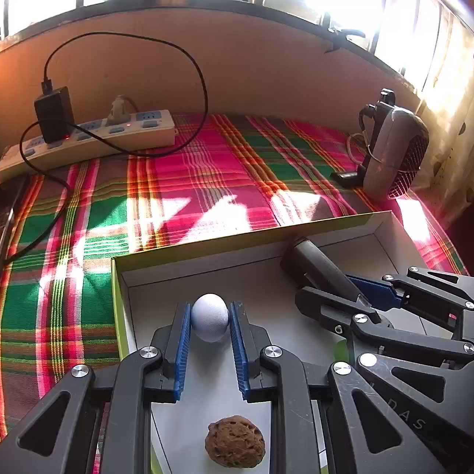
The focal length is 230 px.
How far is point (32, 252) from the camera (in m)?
0.148
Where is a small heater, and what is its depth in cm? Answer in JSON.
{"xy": [379, 180], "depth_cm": 20.6}
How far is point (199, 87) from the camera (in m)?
0.302
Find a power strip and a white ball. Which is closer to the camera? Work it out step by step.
Power strip: at (146, 130), depth ≈ 23.0 cm
White ball: at (209, 318), depth ≈ 10.8 cm
Comparison: 10.8 < 23.0
Closer to the camera: white ball
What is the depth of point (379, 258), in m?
0.174
